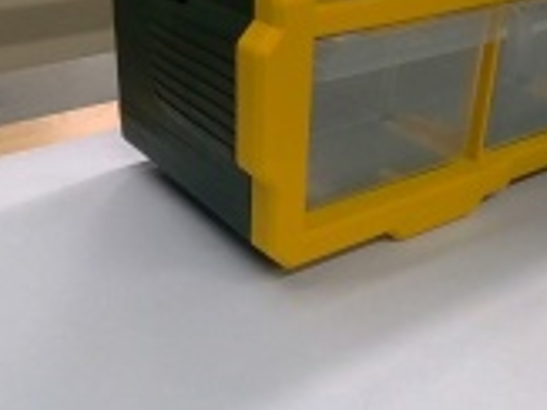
Depth check: which is nearer the camera, the spot at pixel (152, 85) or the spot at pixel (484, 347)? -> The spot at pixel (484, 347)
distance camera the spot at pixel (307, 344) -> 29.1 cm
Give me the depth of the spot at pixel (172, 388). -> 26.6 cm
Now find how far the spot at pixel (152, 85) is from the spot at pixel (256, 384). -> 16.8 cm
I want to know how far the spot at pixel (256, 384) is from the camera. -> 26.9 cm
